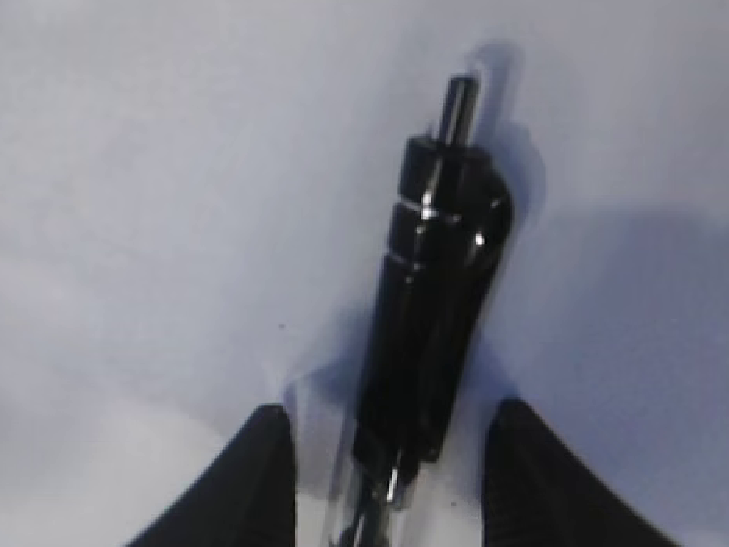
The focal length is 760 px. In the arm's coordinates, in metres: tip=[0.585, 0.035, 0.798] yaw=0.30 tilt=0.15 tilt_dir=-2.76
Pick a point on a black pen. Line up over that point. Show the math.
Black pen: at (453, 214)
Going straight down, the gripper lands at: (384, 425)
Error right in the picture: about 0.010 m
Error up in the picture: about 0.038 m
Picture right, in the arm's axes = (cos(yaw), sin(yaw)) = (cos(0.30), sin(0.30)) = (0.955, 0.296)
Picture up, in the arm's axes = (-sin(yaw), cos(yaw)) = (-0.296, 0.955)
Move = error right * picture right + error up * picture up = 0.010 * (0.955, 0.296) + 0.038 * (-0.296, 0.955) = (-0.002, 0.039) m
Goal = tip + move = (0.585, 0.035) + (-0.002, 0.039) = (0.583, 0.074) m
Distance to move = sqrt((-0.002)^2 + 0.039^2) = 0.039 m
Already lined up (within 0.02 m)? 0.039 >= 0.02, so no
